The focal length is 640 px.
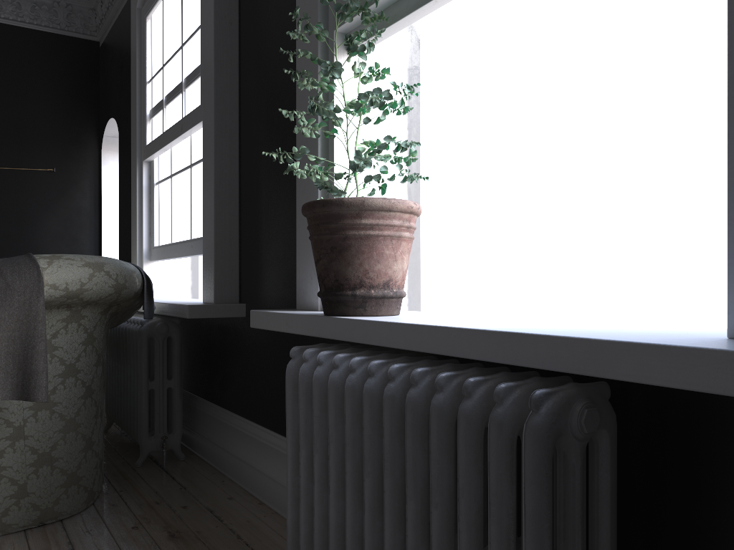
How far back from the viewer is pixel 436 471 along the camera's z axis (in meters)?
1.32

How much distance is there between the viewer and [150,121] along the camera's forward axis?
450 centimetres

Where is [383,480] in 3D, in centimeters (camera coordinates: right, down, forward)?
(4, 45, 147)

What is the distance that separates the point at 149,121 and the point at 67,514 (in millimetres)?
2810

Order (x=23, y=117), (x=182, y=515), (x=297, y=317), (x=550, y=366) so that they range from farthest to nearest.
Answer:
(x=23, y=117) → (x=182, y=515) → (x=297, y=317) → (x=550, y=366)

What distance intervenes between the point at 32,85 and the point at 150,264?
9.76ft

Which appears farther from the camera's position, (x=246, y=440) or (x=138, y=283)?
(x=246, y=440)

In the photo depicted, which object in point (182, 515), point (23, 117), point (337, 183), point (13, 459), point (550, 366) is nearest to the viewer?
point (550, 366)

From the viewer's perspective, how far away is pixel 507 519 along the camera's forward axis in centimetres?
118

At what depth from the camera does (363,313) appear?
6.11 ft

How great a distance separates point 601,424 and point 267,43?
2.46 metres

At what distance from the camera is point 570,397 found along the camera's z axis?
3.73 ft

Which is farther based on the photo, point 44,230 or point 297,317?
point 44,230

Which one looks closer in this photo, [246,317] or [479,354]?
[479,354]

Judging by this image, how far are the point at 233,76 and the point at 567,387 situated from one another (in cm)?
267

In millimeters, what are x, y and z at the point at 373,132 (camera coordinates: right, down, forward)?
(26, -596, 2432)

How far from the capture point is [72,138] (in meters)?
6.42

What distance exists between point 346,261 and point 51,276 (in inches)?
51.8

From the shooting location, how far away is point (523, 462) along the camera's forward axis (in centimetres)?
111

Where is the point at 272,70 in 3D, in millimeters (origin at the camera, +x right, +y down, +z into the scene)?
(-436, -1005, 2938)

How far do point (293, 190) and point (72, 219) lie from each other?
14.9 ft

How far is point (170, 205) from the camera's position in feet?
14.0

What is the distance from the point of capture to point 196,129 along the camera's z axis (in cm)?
365
